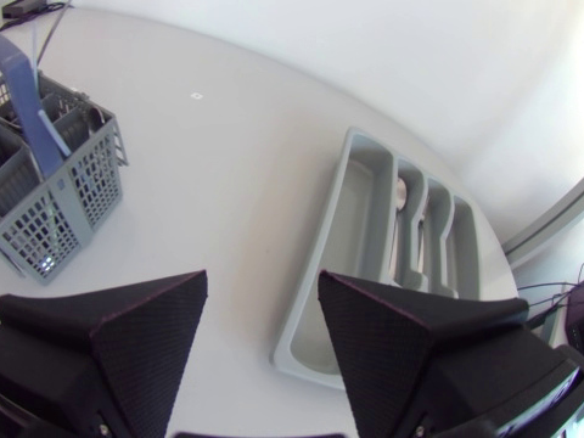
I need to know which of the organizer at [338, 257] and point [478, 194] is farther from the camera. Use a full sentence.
Between point [478, 194] and the organizer at [338, 257], the one that lies farther from the camera is point [478, 194].
